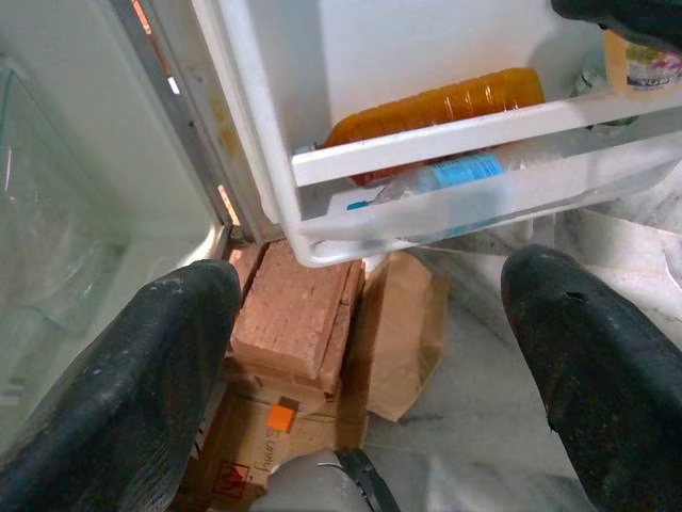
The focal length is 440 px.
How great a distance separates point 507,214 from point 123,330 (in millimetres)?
325

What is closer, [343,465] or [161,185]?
[343,465]

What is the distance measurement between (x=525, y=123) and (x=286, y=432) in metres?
0.46

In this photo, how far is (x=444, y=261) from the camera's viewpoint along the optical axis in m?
0.71

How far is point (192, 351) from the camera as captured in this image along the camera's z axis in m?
0.07

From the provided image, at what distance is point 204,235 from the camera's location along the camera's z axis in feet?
1.50

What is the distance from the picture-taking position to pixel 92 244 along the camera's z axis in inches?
16.28

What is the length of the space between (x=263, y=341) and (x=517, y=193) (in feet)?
0.92

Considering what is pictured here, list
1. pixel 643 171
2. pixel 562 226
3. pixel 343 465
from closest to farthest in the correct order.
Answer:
pixel 343 465 → pixel 643 171 → pixel 562 226

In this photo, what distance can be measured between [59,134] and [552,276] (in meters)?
0.40

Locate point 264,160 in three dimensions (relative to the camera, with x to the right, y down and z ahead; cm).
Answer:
(-5.2, -6.1, 27.9)

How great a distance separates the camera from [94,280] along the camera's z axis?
41.3cm

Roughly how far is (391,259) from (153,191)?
340mm

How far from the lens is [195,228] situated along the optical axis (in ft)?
1.50

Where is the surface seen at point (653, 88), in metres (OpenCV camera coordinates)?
(0.204, -0.111, 0.286)

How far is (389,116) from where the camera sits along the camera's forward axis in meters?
0.36

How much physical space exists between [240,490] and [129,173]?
398 mm

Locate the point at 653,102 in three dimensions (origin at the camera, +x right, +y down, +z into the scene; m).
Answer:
(0.216, -0.107, 0.302)

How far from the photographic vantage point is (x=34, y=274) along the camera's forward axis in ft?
1.14

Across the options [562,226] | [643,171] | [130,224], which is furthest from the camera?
[562,226]

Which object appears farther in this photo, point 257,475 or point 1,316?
point 257,475

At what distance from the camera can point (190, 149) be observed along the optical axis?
36.3 centimetres

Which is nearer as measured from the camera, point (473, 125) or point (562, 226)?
point (473, 125)
